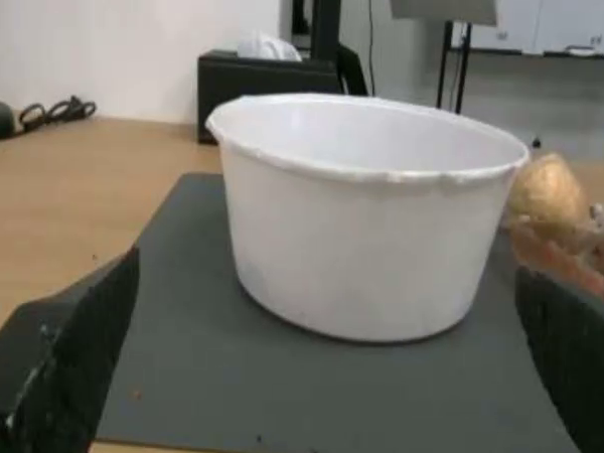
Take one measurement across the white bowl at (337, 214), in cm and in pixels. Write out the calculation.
True span ≈ 17.4 cm
Edge pixels: (226, 194), (490, 242)
Span in pixels = √((490 - 226)² + (242 - 194)²) = 268 px
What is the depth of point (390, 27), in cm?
288.5
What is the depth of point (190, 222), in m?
0.467
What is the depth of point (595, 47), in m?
2.722
